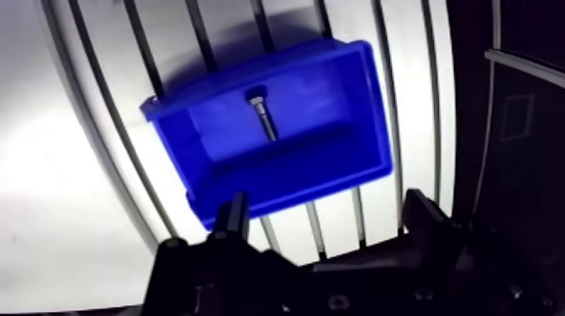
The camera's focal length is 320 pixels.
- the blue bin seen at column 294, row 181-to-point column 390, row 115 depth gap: 1.7 inches
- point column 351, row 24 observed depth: 9.9 inches
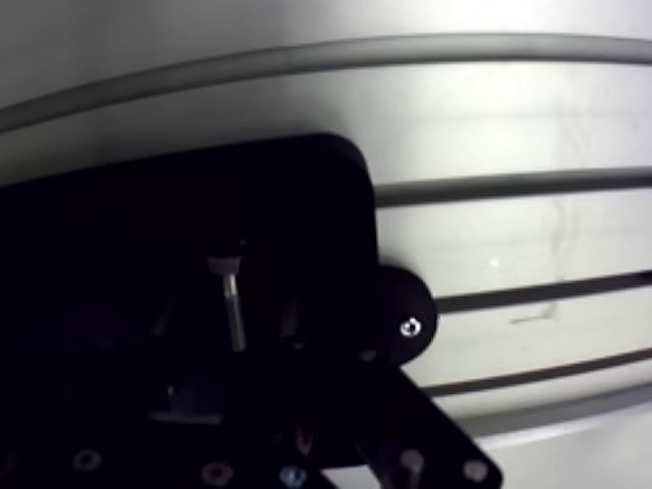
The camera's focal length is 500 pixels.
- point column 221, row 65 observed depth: 6.0 inches
